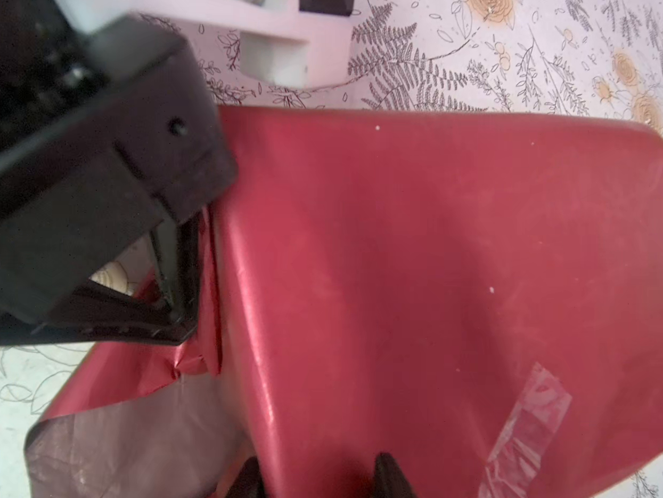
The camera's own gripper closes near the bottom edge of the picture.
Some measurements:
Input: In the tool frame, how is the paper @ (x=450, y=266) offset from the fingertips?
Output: 4.3 cm to the right, 3.9 cm up, 3.9 cm forward
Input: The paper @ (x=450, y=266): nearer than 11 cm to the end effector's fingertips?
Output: yes
